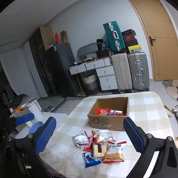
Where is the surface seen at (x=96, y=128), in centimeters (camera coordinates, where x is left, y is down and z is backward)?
(-4.5, 22.0, -43.8)

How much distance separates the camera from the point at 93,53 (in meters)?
1.863

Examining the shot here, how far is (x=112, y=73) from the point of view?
5.200 feet

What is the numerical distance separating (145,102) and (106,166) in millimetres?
461

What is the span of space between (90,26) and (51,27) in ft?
4.416

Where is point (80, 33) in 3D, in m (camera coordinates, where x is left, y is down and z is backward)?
(0.224, -1.478, -1.884)

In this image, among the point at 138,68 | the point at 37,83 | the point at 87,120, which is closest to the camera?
the point at 87,120

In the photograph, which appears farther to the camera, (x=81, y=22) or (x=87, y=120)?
(x=81, y=22)

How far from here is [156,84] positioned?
1.559m

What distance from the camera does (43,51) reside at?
6.596 feet

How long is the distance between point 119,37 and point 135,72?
2.390 feet

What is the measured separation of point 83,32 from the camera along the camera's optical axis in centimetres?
184.6

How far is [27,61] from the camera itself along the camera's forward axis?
8.044 ft

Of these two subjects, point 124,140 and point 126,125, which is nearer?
point 126,125

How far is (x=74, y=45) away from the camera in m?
2.087

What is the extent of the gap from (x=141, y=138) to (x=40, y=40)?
2.790 metres

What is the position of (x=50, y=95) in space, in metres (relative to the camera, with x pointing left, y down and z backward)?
(1.320, 0.216, -2.719)

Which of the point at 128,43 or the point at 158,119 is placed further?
the point at 128,43

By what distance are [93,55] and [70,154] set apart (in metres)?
1.867

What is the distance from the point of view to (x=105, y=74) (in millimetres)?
1642

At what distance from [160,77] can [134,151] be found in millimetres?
2350

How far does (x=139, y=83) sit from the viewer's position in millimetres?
1463

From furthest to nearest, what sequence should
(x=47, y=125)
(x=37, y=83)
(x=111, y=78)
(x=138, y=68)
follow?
(x=37, y=83), (x=111, y=78), (x=138, y=68), (x=47, y=125)
